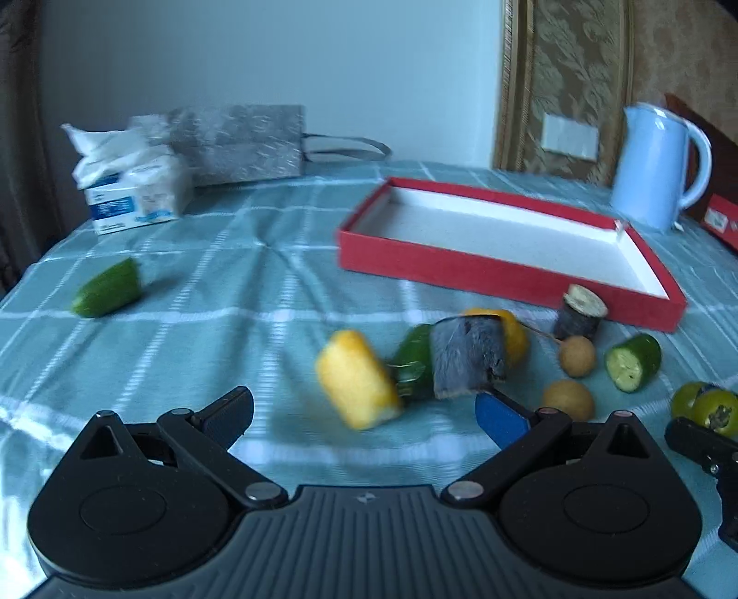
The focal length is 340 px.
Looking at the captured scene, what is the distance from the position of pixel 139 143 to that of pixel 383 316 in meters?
0.379

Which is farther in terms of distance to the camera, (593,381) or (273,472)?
(593,381)

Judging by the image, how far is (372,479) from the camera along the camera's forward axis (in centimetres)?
13.9

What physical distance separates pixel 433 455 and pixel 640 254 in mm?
342

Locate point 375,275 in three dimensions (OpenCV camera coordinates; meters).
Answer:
(0.008, -0.025, 0.279)

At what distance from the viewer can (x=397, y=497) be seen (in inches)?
2.37

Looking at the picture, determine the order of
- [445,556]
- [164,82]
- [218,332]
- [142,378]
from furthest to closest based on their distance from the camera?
[164,82] > [218,332] > [142,378] > [445,556]

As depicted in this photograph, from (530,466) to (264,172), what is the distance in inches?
20.06

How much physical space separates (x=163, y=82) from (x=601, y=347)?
0.959 metres

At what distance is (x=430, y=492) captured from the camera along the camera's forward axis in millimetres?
61

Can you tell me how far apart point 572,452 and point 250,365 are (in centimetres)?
17.0

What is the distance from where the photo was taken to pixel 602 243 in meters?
0.356

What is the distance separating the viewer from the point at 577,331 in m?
0.199

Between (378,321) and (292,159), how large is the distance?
1.185 feet

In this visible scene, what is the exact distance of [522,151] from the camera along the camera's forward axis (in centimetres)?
69.0

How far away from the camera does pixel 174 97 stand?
24.57 inches

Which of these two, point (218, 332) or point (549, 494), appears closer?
point (549, 494)

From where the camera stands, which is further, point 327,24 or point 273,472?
point 327,24

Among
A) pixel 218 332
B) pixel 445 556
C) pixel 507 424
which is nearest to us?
pixel 445 556

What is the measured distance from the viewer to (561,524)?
1.84 inches

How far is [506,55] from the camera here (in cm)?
55.3

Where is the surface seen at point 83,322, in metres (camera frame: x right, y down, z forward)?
(-0.234, 0.012, 0.216)

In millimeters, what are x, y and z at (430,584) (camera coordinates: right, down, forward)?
(10, 42, 39)
